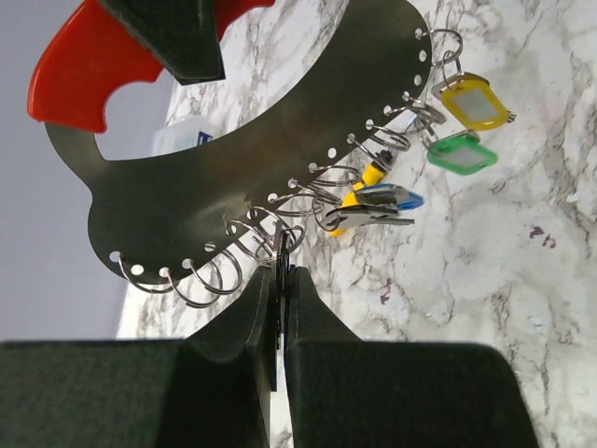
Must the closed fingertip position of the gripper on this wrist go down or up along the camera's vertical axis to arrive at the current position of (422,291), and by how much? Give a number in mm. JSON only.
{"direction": "down", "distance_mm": 37}

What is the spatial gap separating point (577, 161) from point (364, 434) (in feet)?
1.04

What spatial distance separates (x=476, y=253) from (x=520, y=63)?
165mm

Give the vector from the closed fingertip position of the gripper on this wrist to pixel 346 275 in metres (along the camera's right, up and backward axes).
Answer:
(0.052, -0.029, -0.224)

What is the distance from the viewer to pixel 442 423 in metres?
0.03

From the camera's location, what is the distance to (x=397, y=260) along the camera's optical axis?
341 millimetres

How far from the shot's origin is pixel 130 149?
660mm

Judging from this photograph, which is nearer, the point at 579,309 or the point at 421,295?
the point at 579,309

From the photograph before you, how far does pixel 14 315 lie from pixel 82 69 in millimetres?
604

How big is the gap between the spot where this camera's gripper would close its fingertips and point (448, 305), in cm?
20.8

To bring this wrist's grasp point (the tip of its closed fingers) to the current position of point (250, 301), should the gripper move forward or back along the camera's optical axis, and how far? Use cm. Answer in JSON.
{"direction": "back", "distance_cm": 4.7}

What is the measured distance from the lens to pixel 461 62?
339 mm

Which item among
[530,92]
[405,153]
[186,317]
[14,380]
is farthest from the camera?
[186,317]

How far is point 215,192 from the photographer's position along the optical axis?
0.13 metres

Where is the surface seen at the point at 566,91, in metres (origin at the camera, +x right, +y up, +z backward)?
(0.206, 0.107, -0.280)

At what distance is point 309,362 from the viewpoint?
0.03m

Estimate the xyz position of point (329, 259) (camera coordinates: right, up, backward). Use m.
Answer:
(0.030, -0.032, -0.391)

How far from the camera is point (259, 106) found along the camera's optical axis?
1.698 ft

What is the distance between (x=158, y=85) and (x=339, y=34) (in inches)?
25.89

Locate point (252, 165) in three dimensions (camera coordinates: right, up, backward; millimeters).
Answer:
(-18, 24, -137)

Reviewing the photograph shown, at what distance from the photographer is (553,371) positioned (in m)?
0.25

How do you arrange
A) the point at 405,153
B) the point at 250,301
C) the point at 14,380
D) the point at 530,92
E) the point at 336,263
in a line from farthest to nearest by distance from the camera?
the point at 336,263 → the point at 405,153 → the point at 530,92 → the point at 250,301 → the point at 14,380

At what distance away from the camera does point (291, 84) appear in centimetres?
48.5

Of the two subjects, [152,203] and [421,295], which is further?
[421,295]

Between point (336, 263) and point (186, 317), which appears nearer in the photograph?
point (336, 263)

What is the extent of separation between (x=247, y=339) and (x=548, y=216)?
279 millimetres

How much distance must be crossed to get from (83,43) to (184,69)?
28mm
